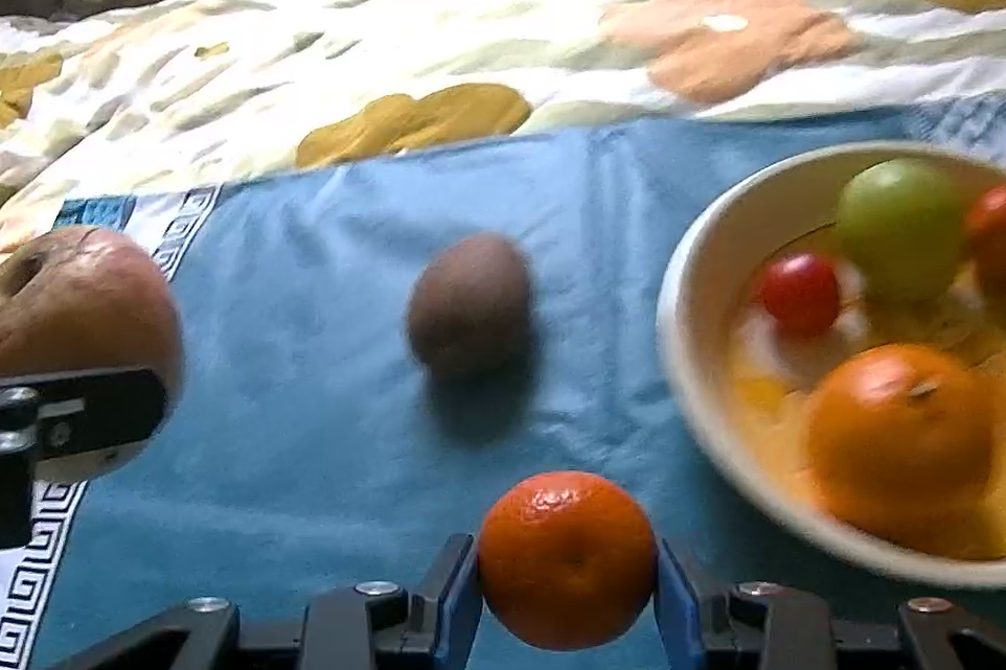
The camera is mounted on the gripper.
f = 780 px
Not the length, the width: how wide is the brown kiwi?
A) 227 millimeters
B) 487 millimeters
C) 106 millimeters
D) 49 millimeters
D
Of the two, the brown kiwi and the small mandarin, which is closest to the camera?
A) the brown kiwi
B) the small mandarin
B
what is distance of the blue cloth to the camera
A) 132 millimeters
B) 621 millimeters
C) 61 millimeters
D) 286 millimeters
D
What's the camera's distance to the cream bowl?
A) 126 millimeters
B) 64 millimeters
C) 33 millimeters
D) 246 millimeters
D
